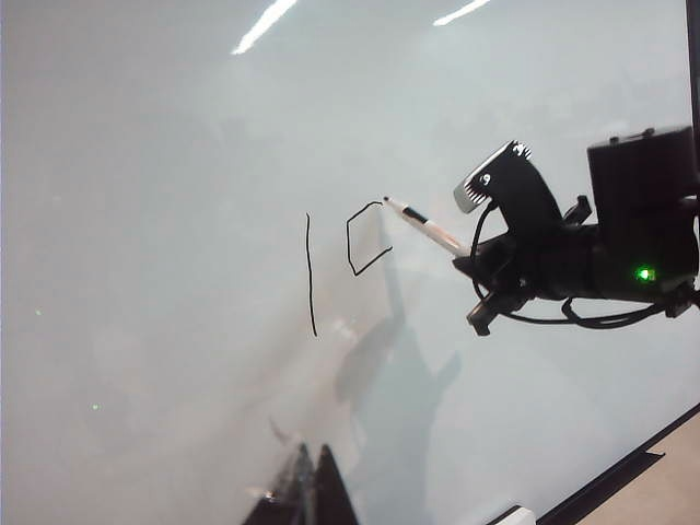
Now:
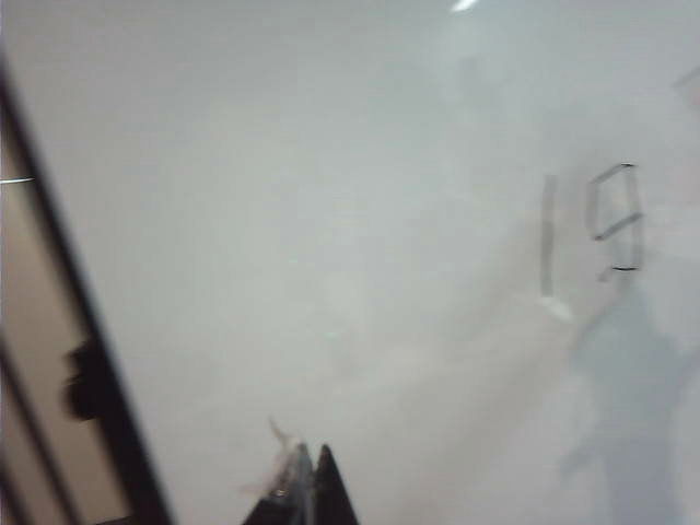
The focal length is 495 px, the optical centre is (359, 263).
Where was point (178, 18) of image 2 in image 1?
out of view
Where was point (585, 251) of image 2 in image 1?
[346, 283]
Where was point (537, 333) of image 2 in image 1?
[309, 370]
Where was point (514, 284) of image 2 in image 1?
[282, 323]
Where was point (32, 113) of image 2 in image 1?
out of view
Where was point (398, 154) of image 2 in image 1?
[137, 190]
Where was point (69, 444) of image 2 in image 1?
out of view
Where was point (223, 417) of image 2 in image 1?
out of view
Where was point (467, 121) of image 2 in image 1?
[215, 156]
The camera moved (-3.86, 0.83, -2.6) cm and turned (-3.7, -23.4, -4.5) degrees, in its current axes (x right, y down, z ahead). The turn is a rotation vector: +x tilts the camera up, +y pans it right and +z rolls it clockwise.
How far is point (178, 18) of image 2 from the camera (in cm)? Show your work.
Match in image 1: out of view, so can't triangulate
Depth by eye ≈ 45.1 cm
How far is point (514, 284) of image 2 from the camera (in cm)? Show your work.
Match in image 1: (282, 323)
Lens distortion: small
With the camera's turn undone = (282, 323) rotated by (3.7, 23.4, 4.5) degrees = (484, 293)
Shift in x = 484 − 514 = -30 px
Pixels from centre = 484 − 359 = 125 px
Depth = (focal length × move right − pixels from centre × move ahead) / shift = (495 × (-3.86) − 125 × (-2.6)) / (-30) = (-1910.7 − (-325)) / (-30) = -1585.7 / (-30) = 52.9 cm
